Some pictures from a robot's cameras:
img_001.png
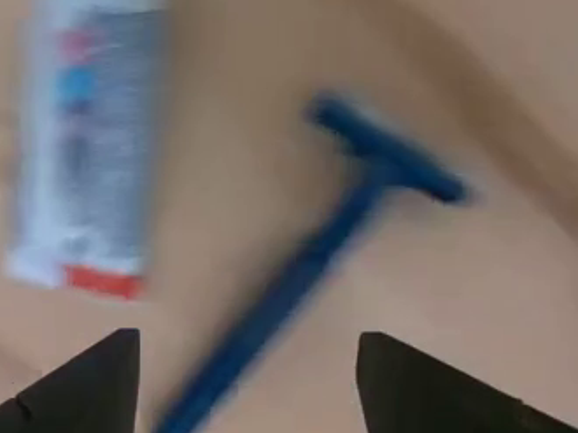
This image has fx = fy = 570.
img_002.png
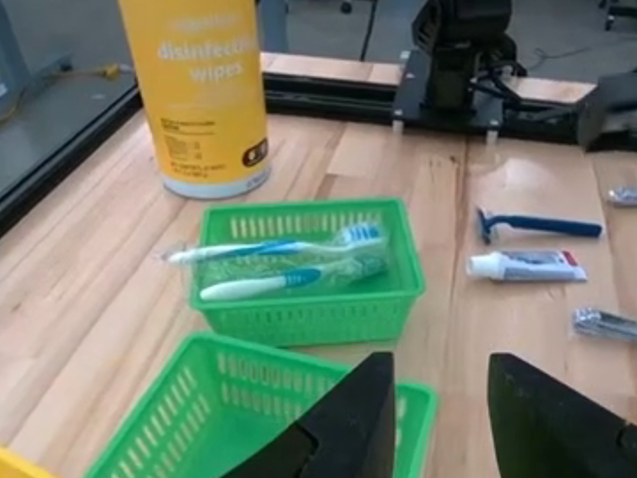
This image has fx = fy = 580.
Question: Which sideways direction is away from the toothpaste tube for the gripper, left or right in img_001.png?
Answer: Right.

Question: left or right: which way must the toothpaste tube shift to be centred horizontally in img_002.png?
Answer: Left.

